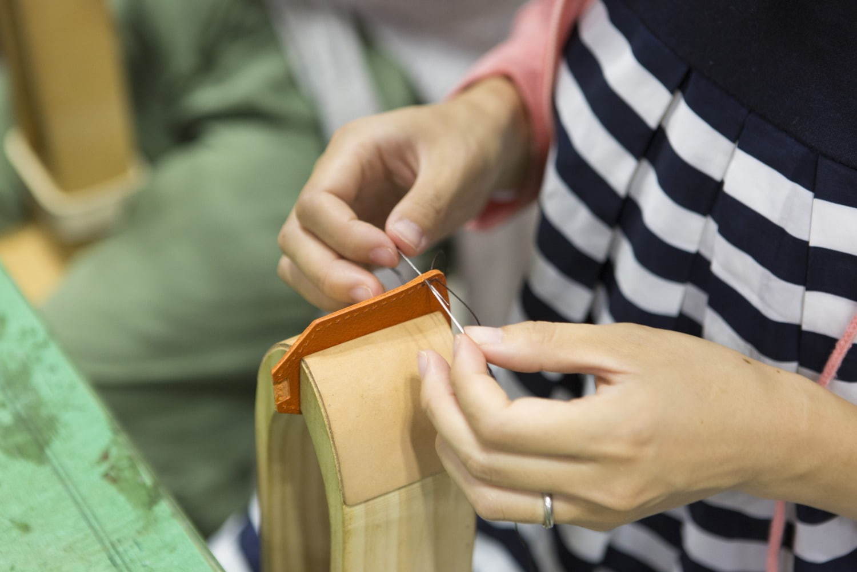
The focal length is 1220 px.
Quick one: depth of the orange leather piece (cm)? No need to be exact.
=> 48 centimeters.
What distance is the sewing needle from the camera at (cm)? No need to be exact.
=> 48 centimeters.
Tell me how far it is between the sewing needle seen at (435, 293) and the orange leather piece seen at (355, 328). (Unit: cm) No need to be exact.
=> 3 centimeters.
